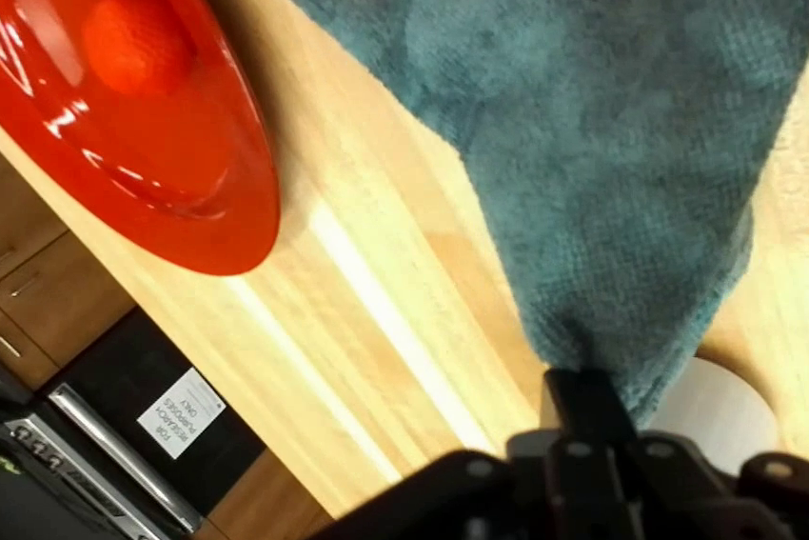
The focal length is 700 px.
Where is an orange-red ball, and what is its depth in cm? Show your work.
Position in the image: (135, 46)
Edge pixels: (81, 48), (191, 48)
Size in the image = 191 − 81 = 110 px
Real size ≈ 4.5 cm
Depth = focal length × real size / size in the image = 700 × 4.5 / 110 = 28.6 cm
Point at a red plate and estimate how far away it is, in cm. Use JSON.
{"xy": [226, 219], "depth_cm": 38.1}
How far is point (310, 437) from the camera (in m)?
0.618
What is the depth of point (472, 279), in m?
0.332
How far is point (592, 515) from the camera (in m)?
0.099
